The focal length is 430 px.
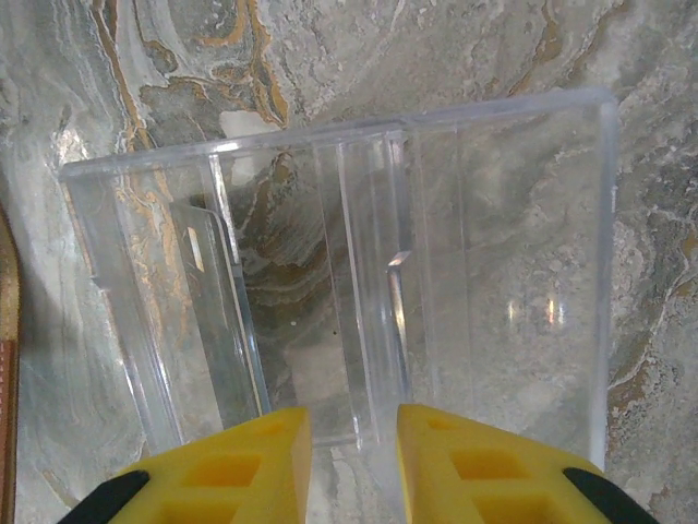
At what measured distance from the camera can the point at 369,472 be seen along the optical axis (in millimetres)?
158

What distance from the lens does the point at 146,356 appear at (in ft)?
0.474

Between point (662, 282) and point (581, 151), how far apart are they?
0.053 metres

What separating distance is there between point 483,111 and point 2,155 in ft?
0.473

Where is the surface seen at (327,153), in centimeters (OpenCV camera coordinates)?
(-0.7, -3.3, 12.8)

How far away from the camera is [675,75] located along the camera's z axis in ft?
0.403

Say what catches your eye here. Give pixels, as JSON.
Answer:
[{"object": "clear rack", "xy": [491, 262]}]

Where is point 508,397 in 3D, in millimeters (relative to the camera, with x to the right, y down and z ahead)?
(56, 48, 150)

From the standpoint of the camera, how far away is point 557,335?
0.144 m

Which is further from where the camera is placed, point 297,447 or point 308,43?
point 308,43

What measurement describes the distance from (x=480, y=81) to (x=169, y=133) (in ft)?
0.303

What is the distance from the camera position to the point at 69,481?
6.21 inches

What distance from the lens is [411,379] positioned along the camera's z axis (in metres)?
0.148

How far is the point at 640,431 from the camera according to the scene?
15.5cm

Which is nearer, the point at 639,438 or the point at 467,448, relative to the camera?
the point at 467,448

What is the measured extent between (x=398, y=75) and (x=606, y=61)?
0.060m

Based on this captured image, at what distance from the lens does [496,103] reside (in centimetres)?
12.4

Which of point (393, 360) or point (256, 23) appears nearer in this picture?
point (256, 23)
